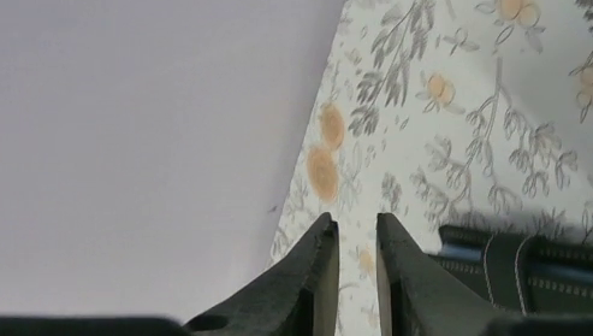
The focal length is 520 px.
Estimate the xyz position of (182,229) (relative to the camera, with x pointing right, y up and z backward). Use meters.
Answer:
(-0.084, -0.045, -0.406)

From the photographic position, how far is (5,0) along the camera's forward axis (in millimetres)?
220

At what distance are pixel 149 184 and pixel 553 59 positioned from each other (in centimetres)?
25.8

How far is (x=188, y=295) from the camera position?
49.3 centimetres

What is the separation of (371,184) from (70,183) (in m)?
0.173

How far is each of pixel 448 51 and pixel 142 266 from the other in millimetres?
296

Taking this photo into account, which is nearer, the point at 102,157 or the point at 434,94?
the point at 434,94

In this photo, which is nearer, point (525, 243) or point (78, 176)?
point (525, 243)

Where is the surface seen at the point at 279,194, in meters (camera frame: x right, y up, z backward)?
(-0.012, -0.021, -0.433)

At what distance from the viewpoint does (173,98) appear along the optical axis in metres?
0.301

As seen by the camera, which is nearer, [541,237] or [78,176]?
[541,237]

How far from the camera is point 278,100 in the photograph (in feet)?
1.125

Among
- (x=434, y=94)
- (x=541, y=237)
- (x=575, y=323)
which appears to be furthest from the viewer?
(x=434, y=94)

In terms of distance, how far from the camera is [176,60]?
0.282 meters

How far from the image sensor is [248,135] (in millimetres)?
357

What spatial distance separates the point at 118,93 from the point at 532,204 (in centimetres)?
21.0

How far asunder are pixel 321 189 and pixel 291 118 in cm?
5.4

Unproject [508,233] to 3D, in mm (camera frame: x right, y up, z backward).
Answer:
(90, -28, -214)

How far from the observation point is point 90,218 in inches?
13.69

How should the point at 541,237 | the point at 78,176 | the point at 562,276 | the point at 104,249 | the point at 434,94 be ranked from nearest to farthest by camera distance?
the point at 562,276 < the point at 541,237 < the point at 434,94 < the point at 78,176 < the point at 104,249

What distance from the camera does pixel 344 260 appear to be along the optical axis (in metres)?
0.362

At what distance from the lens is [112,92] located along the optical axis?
10.99 inches

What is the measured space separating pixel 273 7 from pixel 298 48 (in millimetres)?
38
